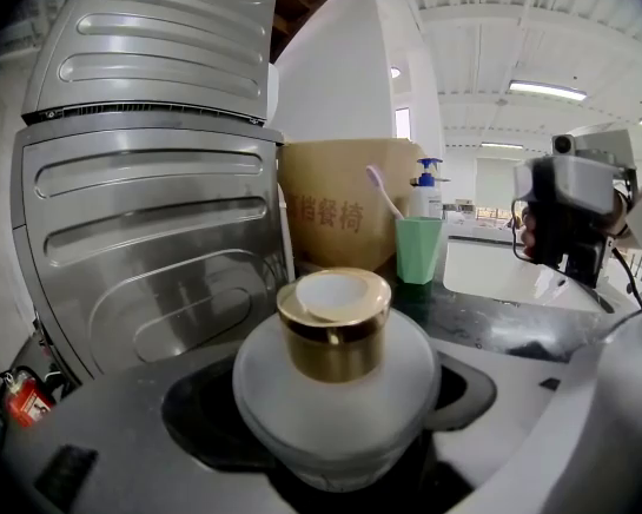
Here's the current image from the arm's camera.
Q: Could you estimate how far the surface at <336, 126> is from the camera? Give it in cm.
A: Around 102.8 cm.
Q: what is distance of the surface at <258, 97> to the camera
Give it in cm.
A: I'd say 30.5 cm.
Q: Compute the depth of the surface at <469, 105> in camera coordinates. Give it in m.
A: Estimated at 1.917 m.
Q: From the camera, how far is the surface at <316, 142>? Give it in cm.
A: Maybe 52.3 cm.
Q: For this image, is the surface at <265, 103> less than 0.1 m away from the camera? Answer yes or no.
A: no
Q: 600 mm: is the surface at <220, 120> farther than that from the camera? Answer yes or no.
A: no
